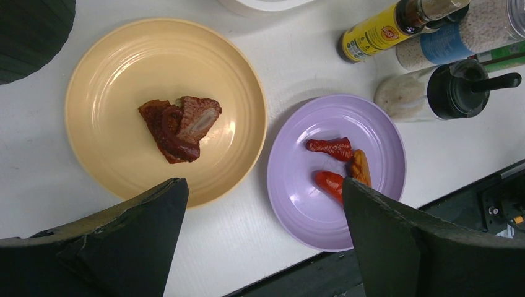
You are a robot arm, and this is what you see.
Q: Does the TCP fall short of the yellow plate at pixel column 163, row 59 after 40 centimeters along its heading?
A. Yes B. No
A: B
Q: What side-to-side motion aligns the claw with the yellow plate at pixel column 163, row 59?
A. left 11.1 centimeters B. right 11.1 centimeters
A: A
